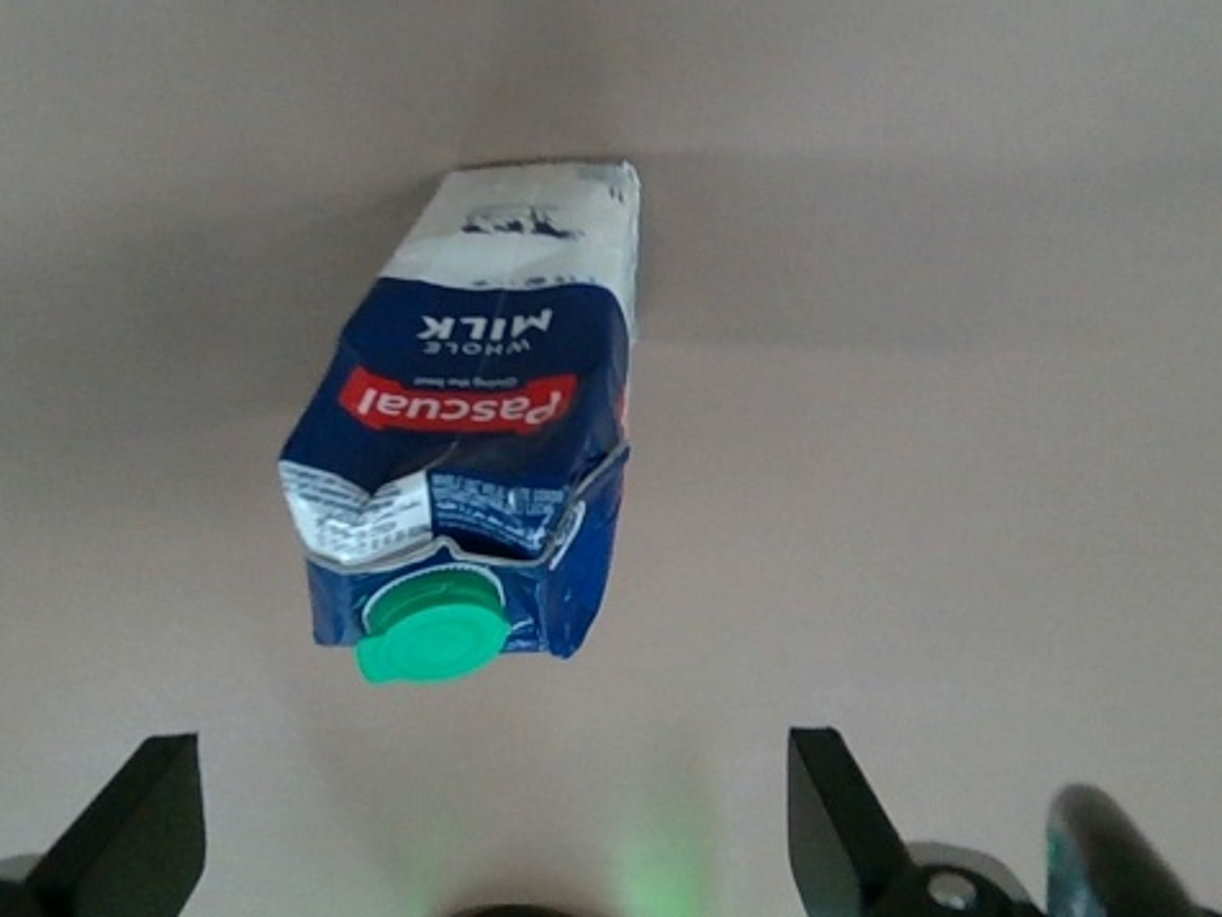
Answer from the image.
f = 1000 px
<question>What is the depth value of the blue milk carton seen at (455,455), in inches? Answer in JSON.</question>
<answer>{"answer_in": 8.5}</answer>
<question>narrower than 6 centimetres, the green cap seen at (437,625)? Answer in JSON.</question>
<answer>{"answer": true}</answer>
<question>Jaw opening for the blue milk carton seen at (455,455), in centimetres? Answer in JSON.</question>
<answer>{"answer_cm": 7.4}</answer>
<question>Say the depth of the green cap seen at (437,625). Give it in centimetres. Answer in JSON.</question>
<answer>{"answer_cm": 22.2}</answer>
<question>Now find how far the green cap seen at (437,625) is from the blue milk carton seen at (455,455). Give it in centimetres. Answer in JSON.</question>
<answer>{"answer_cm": 3.9}</answer>
